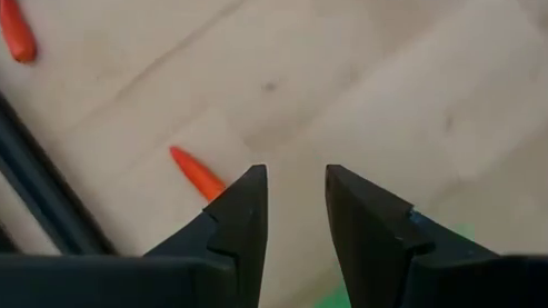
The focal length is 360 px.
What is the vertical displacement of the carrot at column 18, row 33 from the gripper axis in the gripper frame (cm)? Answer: Approximately 3.1 centimeters up.
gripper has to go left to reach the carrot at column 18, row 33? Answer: yep
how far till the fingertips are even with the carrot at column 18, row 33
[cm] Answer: That'd be 14.6 centimeters.
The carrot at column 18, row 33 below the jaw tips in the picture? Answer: Nope.
